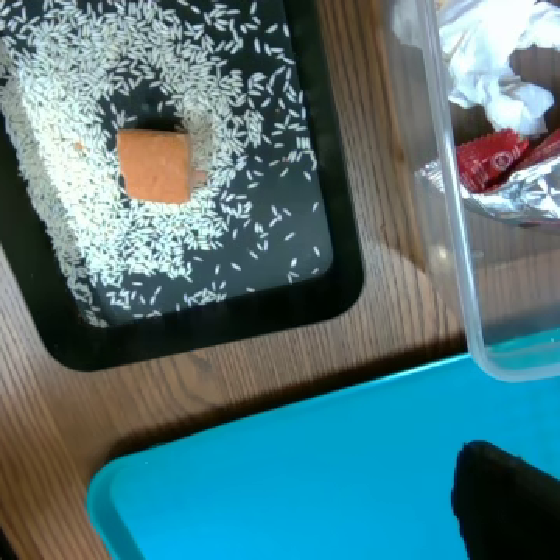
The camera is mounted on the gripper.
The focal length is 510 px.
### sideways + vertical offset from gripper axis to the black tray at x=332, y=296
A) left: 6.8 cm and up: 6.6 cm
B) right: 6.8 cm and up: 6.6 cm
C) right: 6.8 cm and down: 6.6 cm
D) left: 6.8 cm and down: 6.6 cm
C) right: 6.8 cm and down: 6.6 cm

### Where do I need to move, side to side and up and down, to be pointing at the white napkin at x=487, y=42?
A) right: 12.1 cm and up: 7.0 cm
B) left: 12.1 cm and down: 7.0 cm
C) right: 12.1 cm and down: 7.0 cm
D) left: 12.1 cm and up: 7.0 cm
A) right: 12.1 cm and up: 7.0 cm

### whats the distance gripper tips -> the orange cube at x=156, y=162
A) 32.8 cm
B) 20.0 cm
B) 20.0 cm

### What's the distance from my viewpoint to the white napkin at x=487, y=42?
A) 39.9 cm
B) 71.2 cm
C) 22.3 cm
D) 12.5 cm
C) 22.3 cm

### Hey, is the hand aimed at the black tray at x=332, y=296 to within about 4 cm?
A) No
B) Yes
A) No

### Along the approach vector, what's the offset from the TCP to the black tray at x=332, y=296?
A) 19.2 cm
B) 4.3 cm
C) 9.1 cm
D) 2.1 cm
A) 19.2 cm

